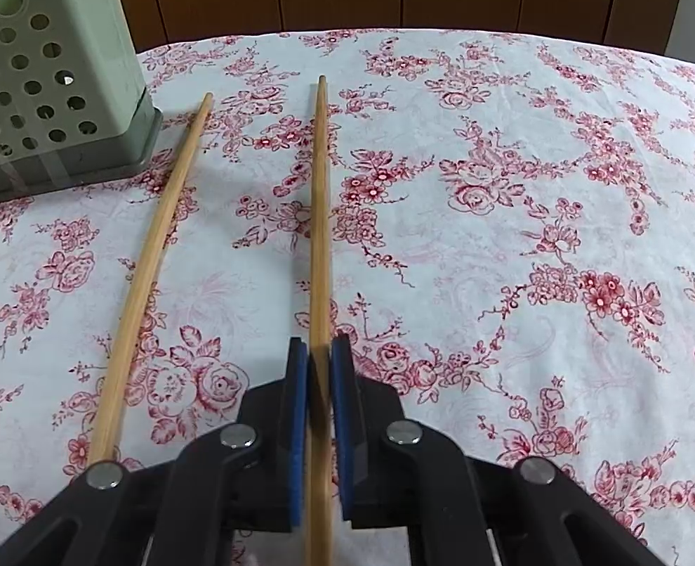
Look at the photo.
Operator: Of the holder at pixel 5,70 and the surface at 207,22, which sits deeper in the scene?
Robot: the surface at 207,22
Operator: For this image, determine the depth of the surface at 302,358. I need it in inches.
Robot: 4.4 in
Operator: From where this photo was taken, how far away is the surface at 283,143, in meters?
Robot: 0.197 m
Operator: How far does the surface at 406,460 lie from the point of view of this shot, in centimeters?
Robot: 7.7 cm
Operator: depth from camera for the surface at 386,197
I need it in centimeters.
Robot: 17.5 cm
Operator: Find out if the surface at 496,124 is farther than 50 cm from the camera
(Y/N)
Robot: N
